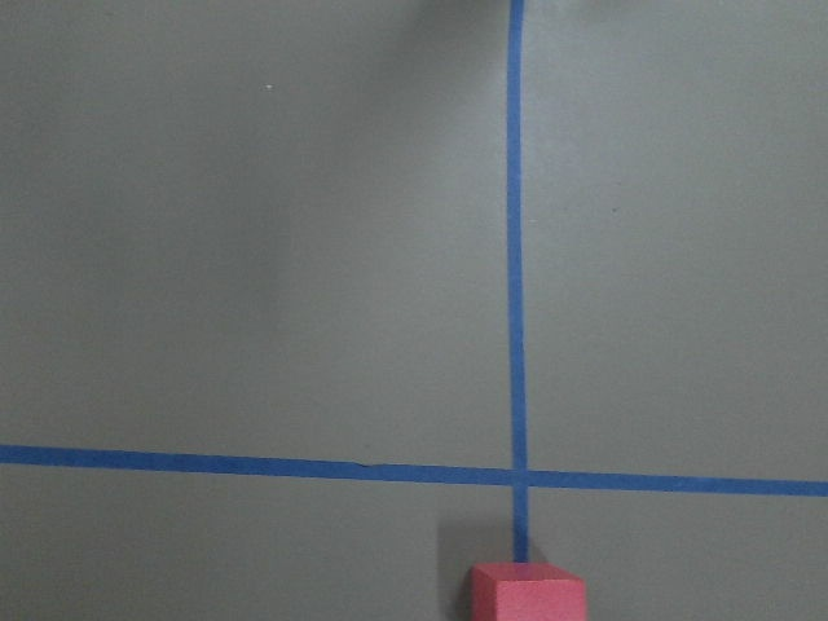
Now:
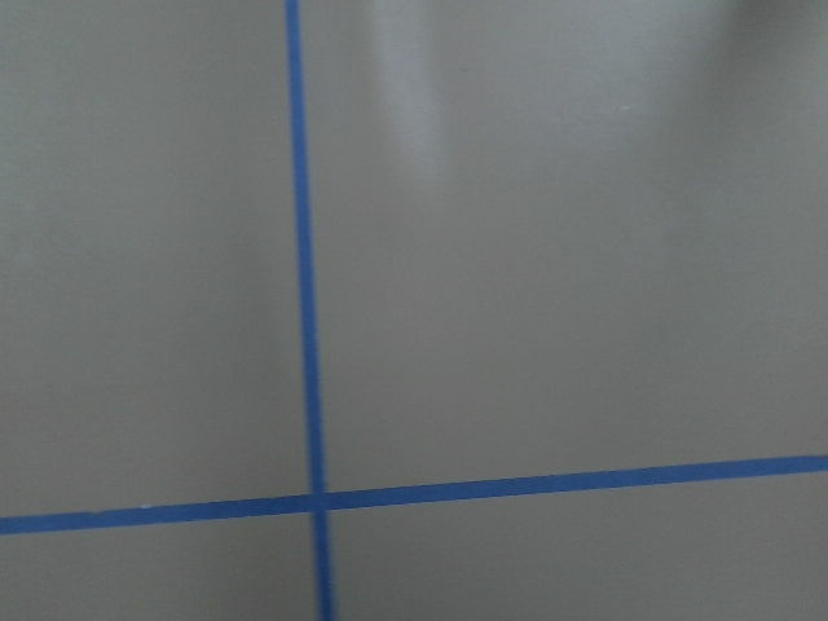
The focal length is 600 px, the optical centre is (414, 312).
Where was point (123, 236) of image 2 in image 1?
out of view
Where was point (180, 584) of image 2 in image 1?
out of view
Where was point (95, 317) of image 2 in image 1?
out of view
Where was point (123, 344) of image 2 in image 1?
out of view
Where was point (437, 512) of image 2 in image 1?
out of view
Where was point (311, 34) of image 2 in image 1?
out of view
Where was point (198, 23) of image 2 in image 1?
out of view
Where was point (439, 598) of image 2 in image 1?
out of view
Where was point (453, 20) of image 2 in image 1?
out of view
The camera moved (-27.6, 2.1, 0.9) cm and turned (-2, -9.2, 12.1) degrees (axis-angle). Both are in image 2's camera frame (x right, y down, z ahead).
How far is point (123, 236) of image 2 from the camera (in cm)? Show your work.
Same point in image 1: out of view, so can't triangulate
Depth by eye ≈ 39.8 cm
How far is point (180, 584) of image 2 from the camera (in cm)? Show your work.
Same point in image 1: out of view, so can't triangulate
Depth by eye ≈ 35.9 cm
